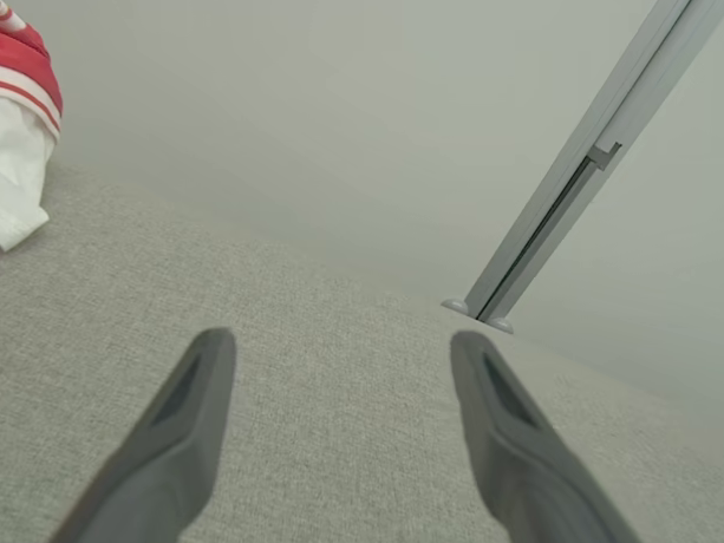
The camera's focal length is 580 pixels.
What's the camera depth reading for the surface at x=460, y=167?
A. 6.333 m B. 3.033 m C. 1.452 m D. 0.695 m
D

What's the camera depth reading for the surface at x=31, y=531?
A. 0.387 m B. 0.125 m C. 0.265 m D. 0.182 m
D

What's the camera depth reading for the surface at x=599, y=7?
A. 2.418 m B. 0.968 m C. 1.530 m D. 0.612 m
D

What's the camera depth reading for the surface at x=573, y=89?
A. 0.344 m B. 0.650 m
B

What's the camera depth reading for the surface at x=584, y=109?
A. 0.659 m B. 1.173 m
A

